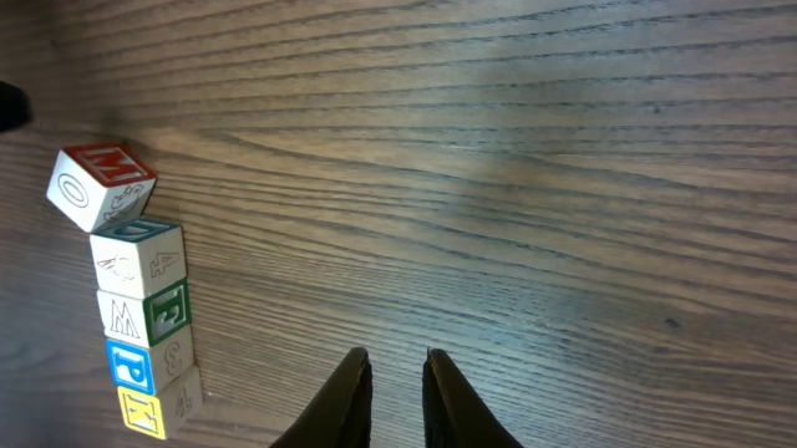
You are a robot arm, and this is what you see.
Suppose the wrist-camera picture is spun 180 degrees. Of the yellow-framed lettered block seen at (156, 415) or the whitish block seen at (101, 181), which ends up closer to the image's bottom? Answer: the whitish block
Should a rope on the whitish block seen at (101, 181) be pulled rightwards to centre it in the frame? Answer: yes
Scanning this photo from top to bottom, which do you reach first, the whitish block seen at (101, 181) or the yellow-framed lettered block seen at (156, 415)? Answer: the whitish block
